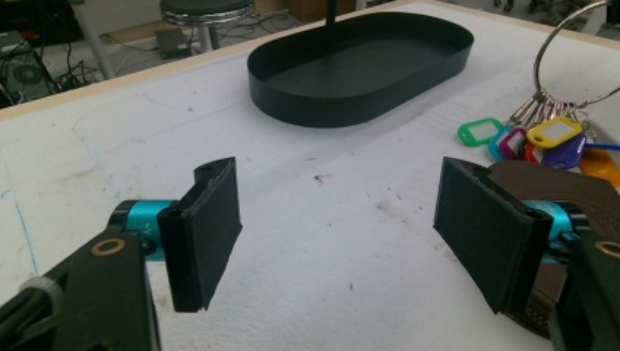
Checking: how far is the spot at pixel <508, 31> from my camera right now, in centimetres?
From where the picture was taken, the spot at pixel <508, 31> is about 48.2 cm away.
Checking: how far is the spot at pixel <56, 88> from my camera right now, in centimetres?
From where the picture was taken, the spot at pixel <56, 88> is about 133.1 cm away.
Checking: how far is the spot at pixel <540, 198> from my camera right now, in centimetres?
From where the picture was taken, the spot at pixel <540, 198> is about 18.3 cm away.
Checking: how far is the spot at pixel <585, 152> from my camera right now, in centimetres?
From where the picture was taken, the spot at pixel <585, 152> is about 24.3 cm away.
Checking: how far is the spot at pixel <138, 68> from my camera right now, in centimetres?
From where the picture was taken, the spot at pixel <138, 68> is about 183.7 cm away.
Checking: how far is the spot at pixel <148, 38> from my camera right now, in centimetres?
From where the picture was taken, the spot at pixel <148, 38> is about 215.6 cm away.
